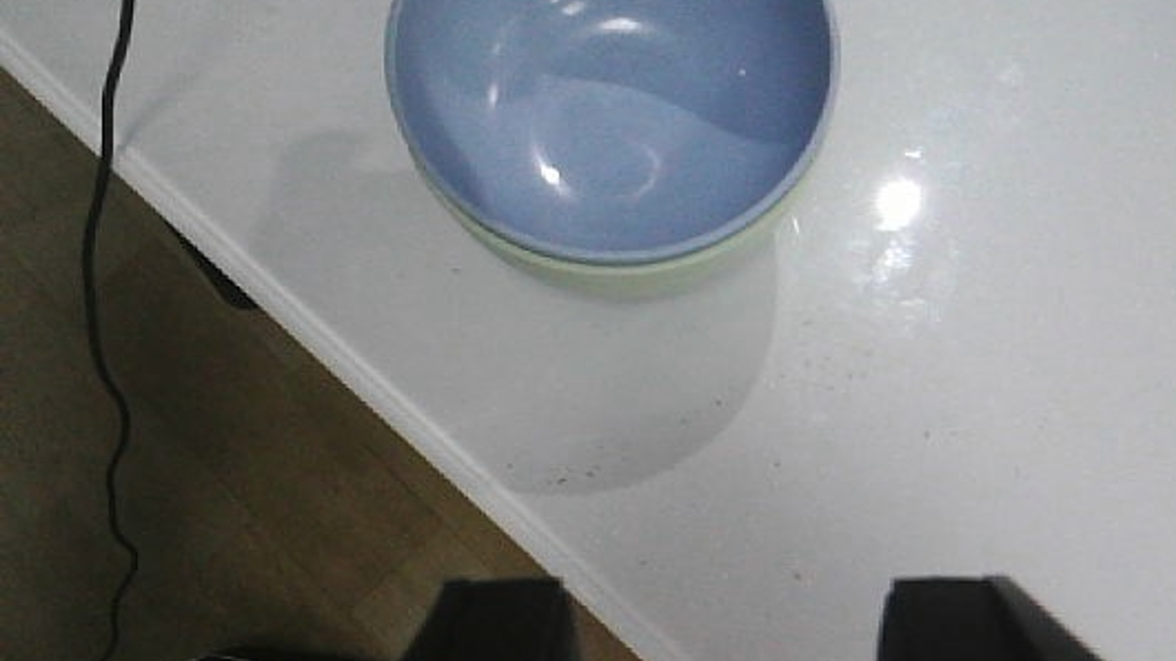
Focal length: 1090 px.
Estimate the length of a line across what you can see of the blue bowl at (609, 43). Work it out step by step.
True span: about 13.8 cm
Edge pixels: (387, 63), (833, 63)
Span in pixels = 833 - 387 = 446 px
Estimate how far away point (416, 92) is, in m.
0.348
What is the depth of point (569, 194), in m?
0.391
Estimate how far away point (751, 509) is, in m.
0.358
